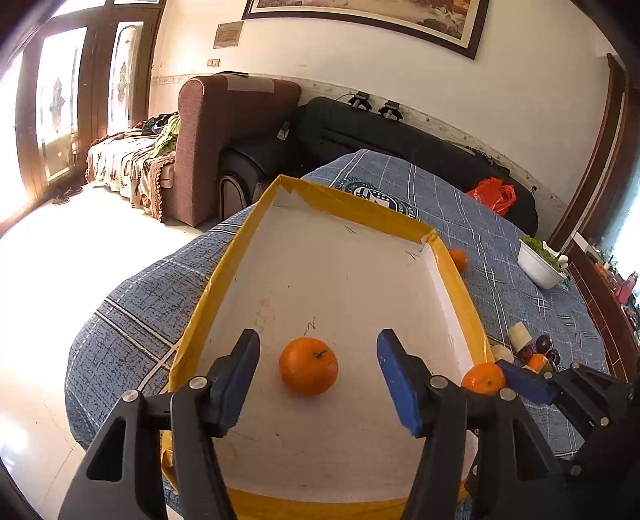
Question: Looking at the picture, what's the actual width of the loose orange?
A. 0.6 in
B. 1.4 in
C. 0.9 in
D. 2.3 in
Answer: B.

